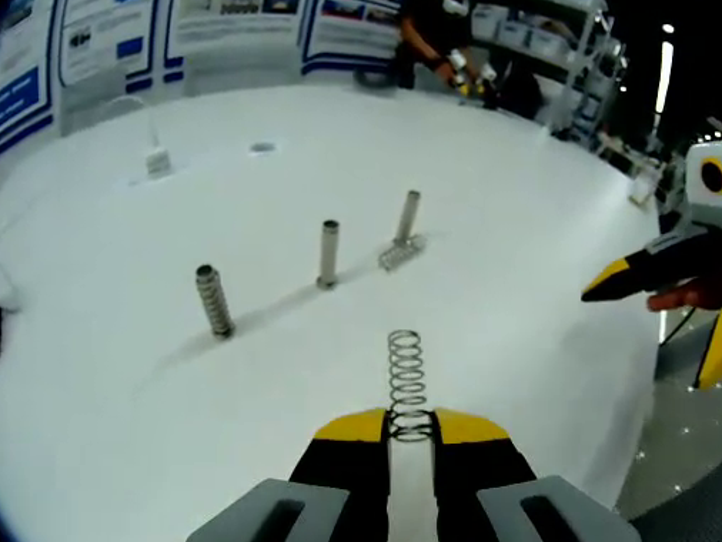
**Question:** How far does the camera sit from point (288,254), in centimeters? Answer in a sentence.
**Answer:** It's about 26.5 cm away.

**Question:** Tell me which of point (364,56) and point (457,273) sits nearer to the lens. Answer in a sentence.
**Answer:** Point (457,273) is nearer the lens.

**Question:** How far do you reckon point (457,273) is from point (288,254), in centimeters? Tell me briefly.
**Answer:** Somewhere around 15.7 cm.

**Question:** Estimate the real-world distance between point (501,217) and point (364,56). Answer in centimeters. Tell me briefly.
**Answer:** Straight line: 237.3 cm.

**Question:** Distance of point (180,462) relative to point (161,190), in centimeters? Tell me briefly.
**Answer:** Straight line: 32.3 cm.

